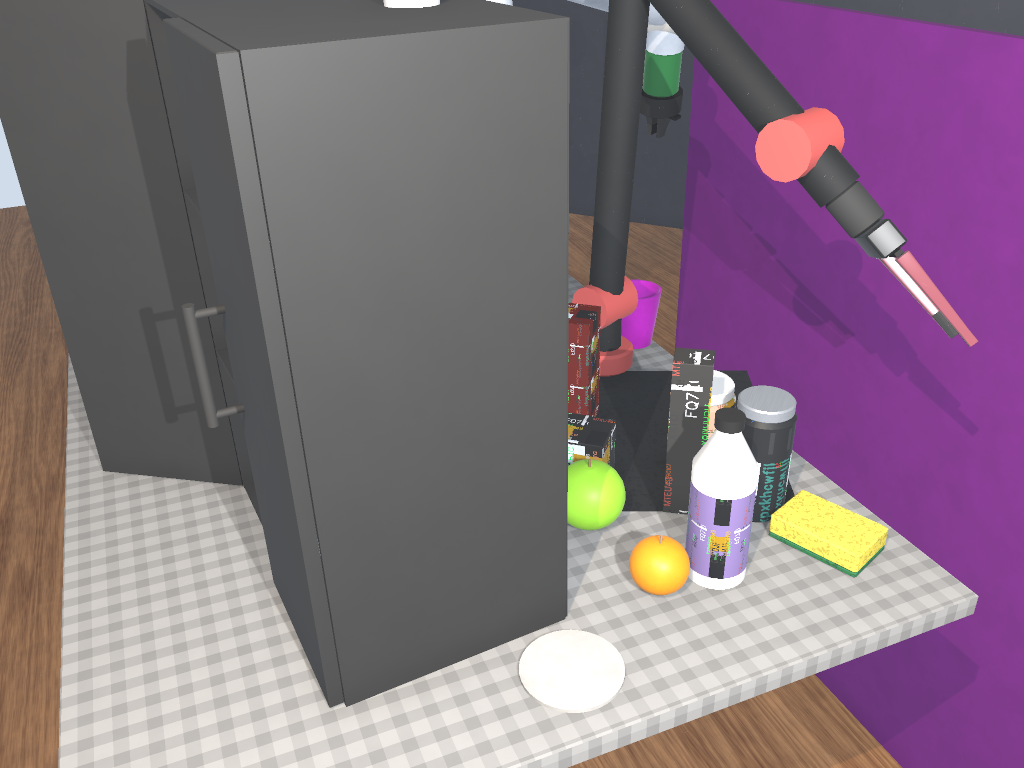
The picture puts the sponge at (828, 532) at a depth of 101 centimeters.
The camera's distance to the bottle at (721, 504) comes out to 93 centimeters.
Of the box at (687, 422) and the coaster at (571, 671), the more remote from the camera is the box.
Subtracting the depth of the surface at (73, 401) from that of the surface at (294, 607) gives -48 centimeters.
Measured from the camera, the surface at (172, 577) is 102 centimeters away.
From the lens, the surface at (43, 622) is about 208 centimeters away.
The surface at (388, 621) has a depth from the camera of 84 centimeters.
